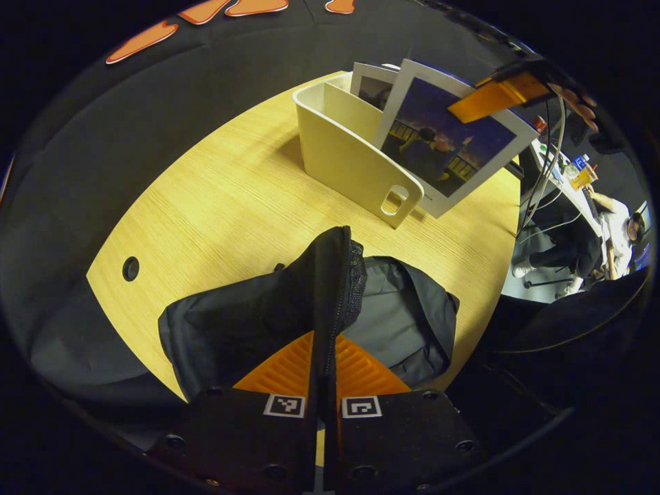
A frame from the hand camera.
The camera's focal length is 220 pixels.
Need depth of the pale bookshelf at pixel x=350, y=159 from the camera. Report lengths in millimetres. 297 millimetres, roughly.
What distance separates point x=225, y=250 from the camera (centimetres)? Somewhere near 36.4 centimetres.
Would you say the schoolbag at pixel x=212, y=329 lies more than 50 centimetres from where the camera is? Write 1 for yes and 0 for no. 0
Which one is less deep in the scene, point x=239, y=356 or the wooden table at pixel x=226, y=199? Pretty sure it's point x=239, y=356.
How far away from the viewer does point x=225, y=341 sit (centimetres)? Approximately 25.8 centimetres.
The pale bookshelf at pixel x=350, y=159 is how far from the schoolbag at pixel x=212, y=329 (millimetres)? They're about 341 millimetres apart.
